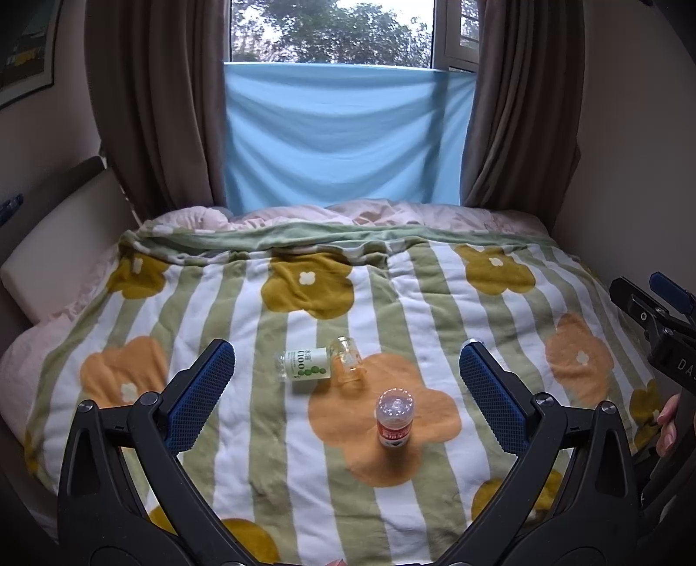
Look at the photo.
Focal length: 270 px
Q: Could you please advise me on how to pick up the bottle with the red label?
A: Grip it gently around its sides and lift it straight up, keeping it level.
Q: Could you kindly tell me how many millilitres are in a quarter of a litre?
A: 250 millilitres
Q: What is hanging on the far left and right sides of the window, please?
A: A pair of curtains
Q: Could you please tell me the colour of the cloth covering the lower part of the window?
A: Light blue
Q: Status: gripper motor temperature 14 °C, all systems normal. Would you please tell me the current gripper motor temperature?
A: The gripper motor temperature is 14 °C.
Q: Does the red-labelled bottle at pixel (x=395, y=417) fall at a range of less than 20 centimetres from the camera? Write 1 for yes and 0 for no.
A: 0
